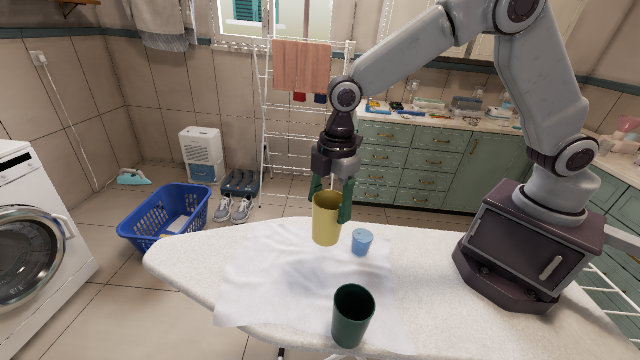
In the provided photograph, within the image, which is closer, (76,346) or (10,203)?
(10,203)

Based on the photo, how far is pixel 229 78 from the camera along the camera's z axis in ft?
7.29

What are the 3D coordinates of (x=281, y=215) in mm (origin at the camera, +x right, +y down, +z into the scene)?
(-324, 299, 2129)

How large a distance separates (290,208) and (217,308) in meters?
1.70

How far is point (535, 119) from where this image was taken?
417 millimetres

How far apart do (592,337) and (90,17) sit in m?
3.20

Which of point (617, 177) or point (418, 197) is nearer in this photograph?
point (617, 177)

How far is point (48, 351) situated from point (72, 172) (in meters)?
1.32

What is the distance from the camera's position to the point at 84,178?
2055 millimetres

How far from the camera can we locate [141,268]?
1586 millimetres

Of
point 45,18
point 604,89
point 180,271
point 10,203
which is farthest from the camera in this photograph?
point 604,89

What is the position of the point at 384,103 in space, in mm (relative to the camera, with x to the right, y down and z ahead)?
(557, -660, 2181)

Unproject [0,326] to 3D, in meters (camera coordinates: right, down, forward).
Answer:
(-1.357, 0.622, 1.073)

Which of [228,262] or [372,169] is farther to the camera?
[372,169]

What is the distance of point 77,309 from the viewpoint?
134.3 centimetres

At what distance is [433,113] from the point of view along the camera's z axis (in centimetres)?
204.1

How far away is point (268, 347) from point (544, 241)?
1.26 m

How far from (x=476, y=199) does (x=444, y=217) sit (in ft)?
0.99

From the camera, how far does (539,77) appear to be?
376mm

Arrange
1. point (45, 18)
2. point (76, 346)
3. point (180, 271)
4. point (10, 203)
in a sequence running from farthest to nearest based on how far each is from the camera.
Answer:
point (45, 18) > point (76, 346) > point (10, 203) > point (180, 271)

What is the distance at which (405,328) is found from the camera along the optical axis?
0.52 metres

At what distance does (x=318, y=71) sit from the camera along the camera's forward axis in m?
1.61

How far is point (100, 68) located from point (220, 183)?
1334 millimetres
